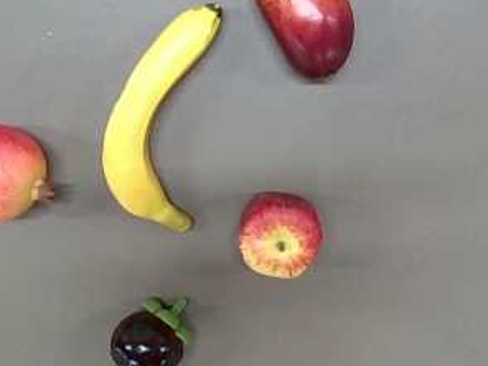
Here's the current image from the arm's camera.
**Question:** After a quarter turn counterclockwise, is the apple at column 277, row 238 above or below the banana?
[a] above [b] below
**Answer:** a

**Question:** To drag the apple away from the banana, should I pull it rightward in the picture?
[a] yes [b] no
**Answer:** a

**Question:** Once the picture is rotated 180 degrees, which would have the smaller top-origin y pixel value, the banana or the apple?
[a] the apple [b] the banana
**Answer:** a

